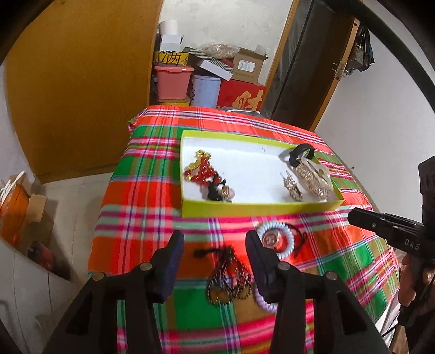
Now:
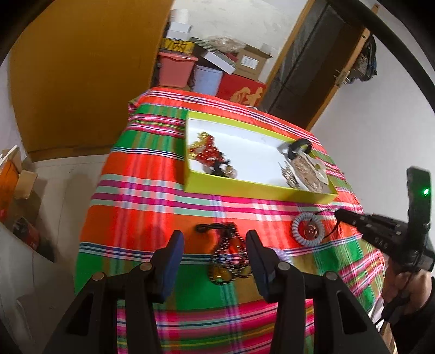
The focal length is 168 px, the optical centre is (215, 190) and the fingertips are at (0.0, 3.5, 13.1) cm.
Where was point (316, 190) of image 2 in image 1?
[321, 198]
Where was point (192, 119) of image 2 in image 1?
[187, 138]
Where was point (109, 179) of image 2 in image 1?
[110, 210]
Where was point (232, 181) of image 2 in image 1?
[227, 205]
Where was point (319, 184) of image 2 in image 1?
[324, 190]
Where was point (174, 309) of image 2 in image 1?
[175, 329]
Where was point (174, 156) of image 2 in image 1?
[170, 180]
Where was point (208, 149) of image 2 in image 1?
[204, 169]
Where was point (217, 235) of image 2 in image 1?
[215, 258]
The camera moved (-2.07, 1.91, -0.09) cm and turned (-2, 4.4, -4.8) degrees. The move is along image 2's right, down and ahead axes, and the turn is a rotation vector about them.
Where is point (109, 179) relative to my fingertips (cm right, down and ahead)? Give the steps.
In image 1: (110, 210)
Lens distortion: too large to triangulate
Estimated depth ≈ 16.5 cm
Right of the camera ≈ -12.2 cm
Down from the camera ≈ -1.3 cm
From the fingertips = (right, down, depth) - fingertips = (-12.2, -1.3, 16.5) - (0.0, 3.5, 13.1) = (-12.2, -4.8, 3.4) cm
Between the fingers? no
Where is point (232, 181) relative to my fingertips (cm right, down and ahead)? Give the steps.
In image 1: (227, 205)
Lens distortion: small
Corrected for the turn = (227, 205) rotated by (2, -4.4, 4.8) degrees = (213, 199)
Shift in x = 213 - 232 = -19 px
Pixels from centre = 213 - 215 = -2 px
Depth = (focal length · move right - pixels from centre · move ahead) / shift = (168 · (-2.07) - (-2) · (-0.09)) / (-19) = (-347.76 - 0.18) / (-19) = -347.94 / (-19) = 18.3 cm
Right of the camera = (x - centre x) · depth / focal length = (232 - 215) · 18.3 / 168 = 1.9 cm
Down from the camera = (y - centre y) · depth / focal length = (181 - 190) · 18.3 / 168 = -1.0 cm
From the fingertips = (right, down, depth) - fingertips = (1.9, -1.0, 18.3) - (0.0, 3.5, 13.1) = (1.9, -4.5, 5.2) cm
Between the fingers? no
